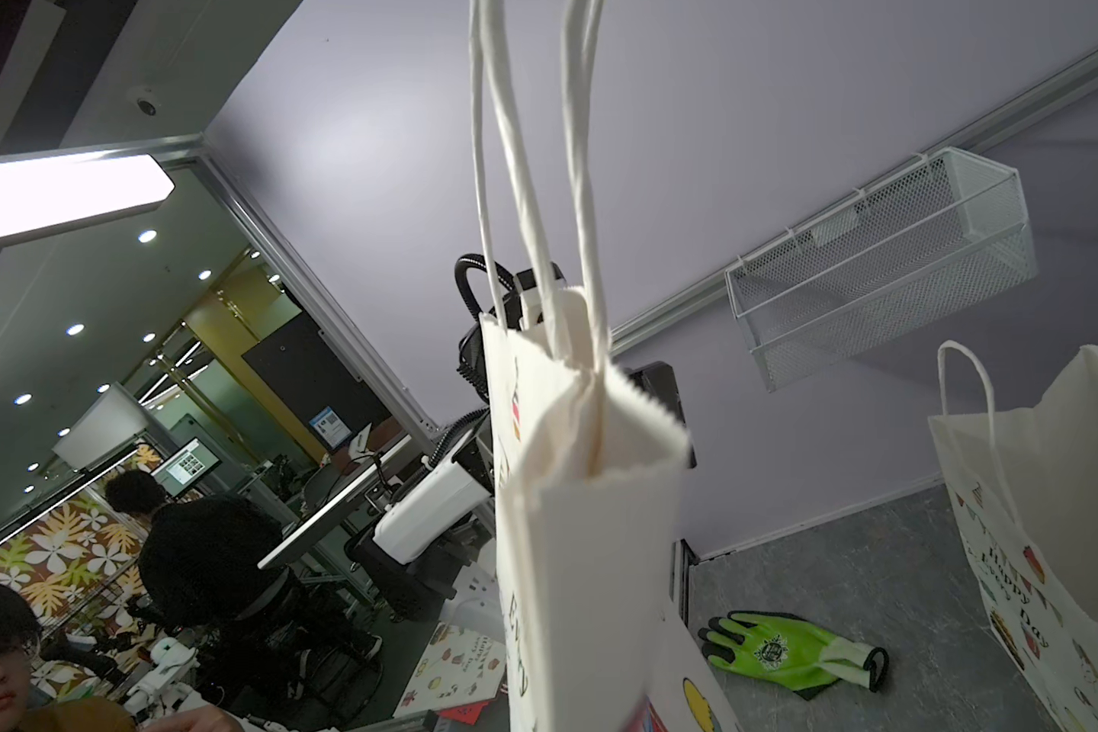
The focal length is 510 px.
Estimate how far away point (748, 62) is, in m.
0.570
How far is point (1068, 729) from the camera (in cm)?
41.9
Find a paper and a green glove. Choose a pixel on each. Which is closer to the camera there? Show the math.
Paper: pixel (461, 663), depth ≈ 103.1 cm
Green glove: pixel (777, 647), depth ≈ 65.3 cm
Comparison: 65.3 < 103.1
Answer: green glove
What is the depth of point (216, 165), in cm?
75.5
